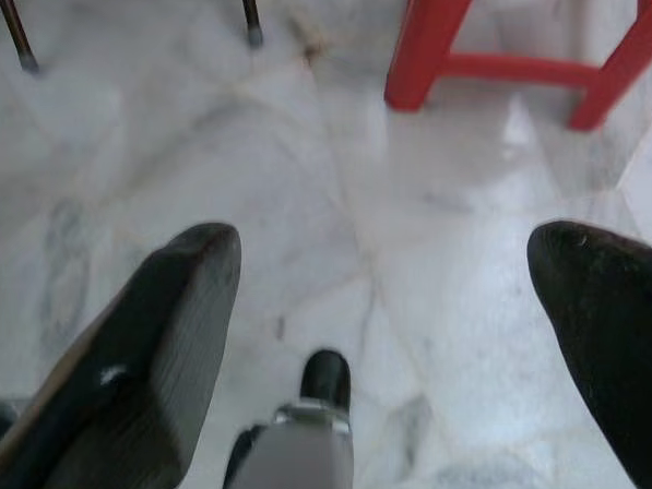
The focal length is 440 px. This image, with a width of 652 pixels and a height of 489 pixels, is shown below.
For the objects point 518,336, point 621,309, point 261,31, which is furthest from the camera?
point 261,31

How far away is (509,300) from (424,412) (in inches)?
7.99

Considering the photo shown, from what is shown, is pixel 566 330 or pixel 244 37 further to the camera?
pixel 244 37

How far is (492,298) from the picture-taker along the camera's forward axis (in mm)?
655

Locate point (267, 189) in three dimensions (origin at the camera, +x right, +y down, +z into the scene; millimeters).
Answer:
(-93, -87, 696)

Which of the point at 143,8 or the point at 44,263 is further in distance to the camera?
the point at 143,8

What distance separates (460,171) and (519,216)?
0.11 metres

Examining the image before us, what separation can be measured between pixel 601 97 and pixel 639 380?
2.399ft

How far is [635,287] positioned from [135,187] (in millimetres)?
763

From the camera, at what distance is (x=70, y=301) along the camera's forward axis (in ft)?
2.24

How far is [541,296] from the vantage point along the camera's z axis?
3.94 inches

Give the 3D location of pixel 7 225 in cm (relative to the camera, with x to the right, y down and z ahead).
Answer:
(-53.2, -3.2, 73.1)

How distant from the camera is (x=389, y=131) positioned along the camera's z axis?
70.5 cm

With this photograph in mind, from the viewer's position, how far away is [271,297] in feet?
2.18

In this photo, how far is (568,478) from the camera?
611 mm

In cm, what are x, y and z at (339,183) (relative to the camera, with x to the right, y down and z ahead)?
(2.0, -9.5, 69.2)

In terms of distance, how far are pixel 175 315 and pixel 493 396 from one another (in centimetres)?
65.4

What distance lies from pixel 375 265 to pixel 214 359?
0.59 meters

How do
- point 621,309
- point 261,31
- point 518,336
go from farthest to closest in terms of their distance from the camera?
point 261,31, point 518,336, point 621,309

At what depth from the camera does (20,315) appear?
682 mm

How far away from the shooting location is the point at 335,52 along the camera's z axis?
0.73 m

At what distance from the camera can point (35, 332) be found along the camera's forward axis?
2.218ft
